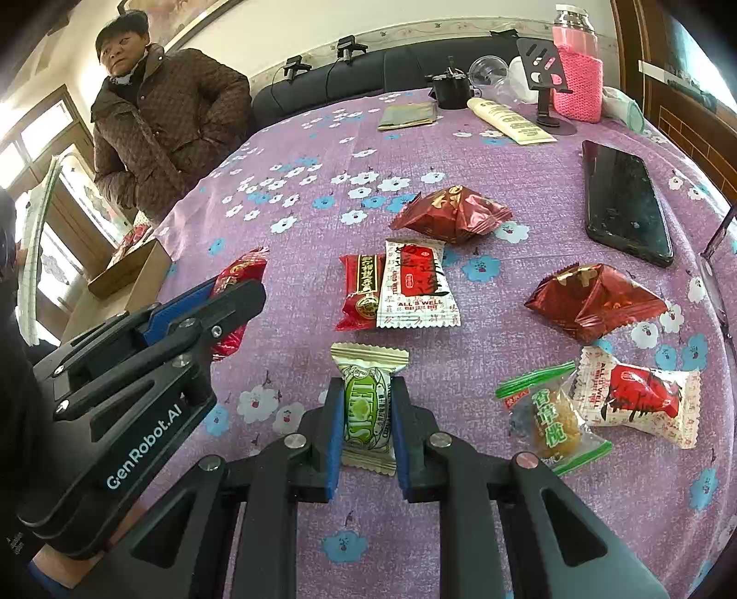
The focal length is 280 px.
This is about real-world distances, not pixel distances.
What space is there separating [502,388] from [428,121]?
0.35m

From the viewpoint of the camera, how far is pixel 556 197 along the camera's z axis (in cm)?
17.1

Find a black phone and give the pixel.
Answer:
(624, 203)

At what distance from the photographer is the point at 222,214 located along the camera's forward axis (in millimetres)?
314

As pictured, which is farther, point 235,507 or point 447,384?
point 447,384

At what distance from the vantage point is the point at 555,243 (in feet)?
0.49

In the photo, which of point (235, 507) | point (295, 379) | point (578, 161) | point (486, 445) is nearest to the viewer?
point (235, 507)

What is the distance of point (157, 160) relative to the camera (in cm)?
52.7

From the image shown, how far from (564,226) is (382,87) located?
1.34 m

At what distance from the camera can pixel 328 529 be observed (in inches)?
3.80

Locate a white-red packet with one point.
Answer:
[640, 396]

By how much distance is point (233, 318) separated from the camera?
0.11 m

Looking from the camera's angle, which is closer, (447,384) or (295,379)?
(447,384)

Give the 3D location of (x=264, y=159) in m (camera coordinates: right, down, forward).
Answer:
(-0.175, -0.257, 0.405)

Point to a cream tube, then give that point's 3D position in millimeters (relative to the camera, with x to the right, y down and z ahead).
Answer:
(509, 122), at (159, -212, 236)

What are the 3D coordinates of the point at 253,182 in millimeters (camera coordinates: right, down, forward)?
(-161, -182, 344)

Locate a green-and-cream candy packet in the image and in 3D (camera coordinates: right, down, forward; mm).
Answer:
(367, 406), at (0, 36, 105)

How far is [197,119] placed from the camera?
549 millimetres

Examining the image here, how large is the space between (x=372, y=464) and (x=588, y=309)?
0.367 feet

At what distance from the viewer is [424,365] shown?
0.13 meters

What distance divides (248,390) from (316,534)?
0.09 metres

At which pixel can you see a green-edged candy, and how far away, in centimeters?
(551,419), 8.2 centimeters

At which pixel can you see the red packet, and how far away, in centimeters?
(240, 277), 12.9 centimeters
